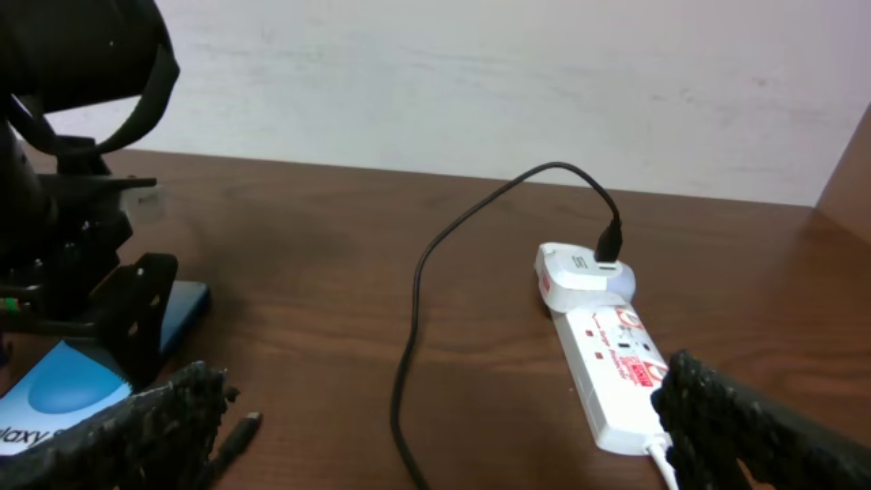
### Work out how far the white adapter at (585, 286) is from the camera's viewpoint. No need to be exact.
approximately 34 centimeters

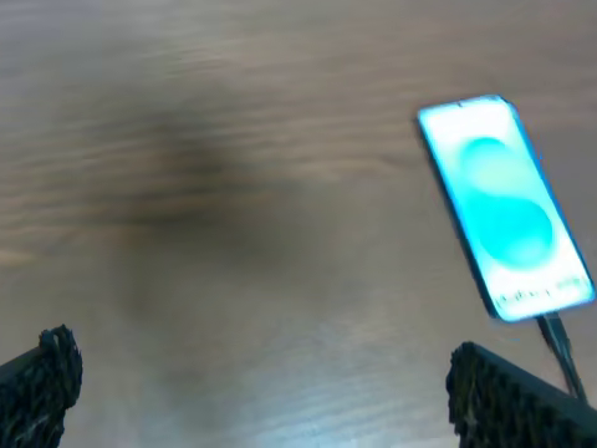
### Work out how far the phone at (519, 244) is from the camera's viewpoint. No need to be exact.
approximately 28 centimeters

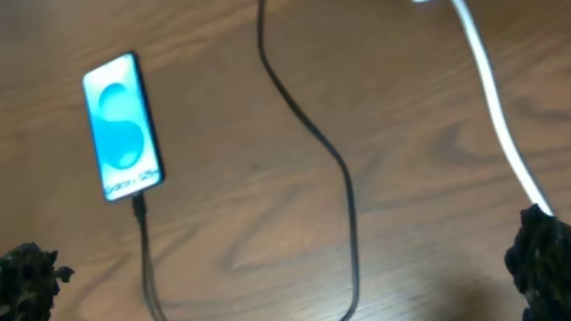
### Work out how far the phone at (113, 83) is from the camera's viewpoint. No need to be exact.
approximately 53 centimeters

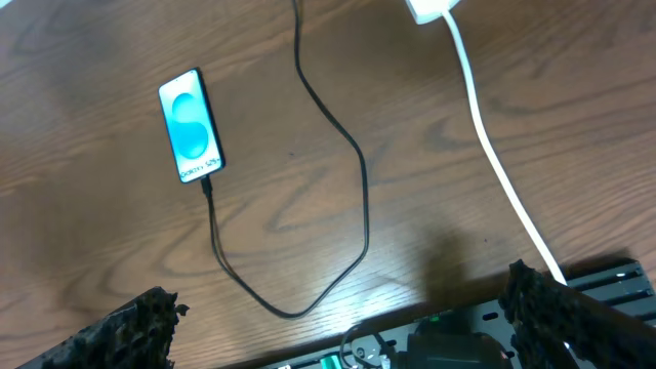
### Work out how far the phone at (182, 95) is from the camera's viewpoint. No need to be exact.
approximately 48 centimeters

